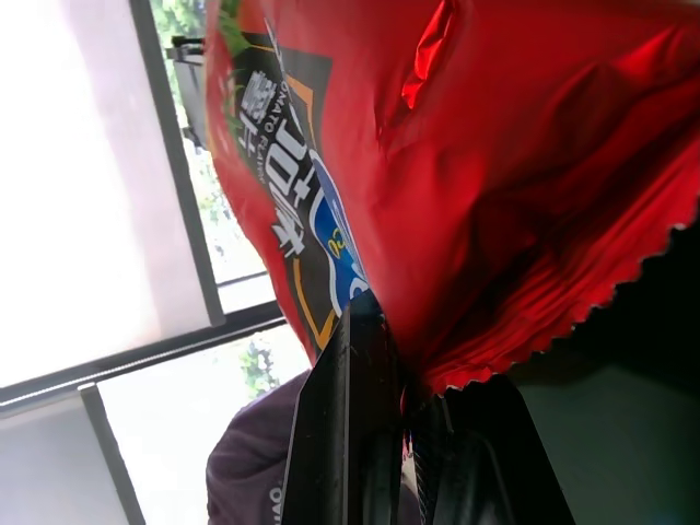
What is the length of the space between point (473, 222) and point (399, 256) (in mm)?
14

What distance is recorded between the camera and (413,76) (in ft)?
0.212

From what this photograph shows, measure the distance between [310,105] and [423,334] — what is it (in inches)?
2.02

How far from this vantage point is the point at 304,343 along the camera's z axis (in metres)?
0.141

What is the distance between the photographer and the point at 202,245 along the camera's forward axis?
2.965 ft

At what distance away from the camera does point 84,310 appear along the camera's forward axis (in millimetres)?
850

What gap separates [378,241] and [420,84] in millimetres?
25

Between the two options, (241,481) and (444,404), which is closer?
(444,404)

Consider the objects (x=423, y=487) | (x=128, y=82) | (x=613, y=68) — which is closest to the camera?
(x=613, y=68)

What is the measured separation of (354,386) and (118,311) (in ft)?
3.096

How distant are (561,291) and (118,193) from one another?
0.899 metres

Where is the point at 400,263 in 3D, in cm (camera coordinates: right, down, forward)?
(0.8, 0.0, 6.9)

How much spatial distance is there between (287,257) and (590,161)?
10.4cm

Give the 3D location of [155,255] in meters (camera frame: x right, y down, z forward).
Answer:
(-0.396, -0.018, 0.877)

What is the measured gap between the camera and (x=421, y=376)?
7.1cm

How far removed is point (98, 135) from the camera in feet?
2.531

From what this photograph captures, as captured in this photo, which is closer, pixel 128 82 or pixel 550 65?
pixel 550 65

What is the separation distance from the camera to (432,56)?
0.063 meters

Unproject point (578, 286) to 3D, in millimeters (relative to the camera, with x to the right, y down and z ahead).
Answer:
(31, 3, 59)

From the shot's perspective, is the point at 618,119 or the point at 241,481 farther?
the point at 241,481

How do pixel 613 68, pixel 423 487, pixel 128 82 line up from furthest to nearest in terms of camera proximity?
pixel 128 82 → pixel 423 487 → pixel 613 68

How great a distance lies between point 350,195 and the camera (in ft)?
0.253

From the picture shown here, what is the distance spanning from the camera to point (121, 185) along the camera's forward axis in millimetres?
812
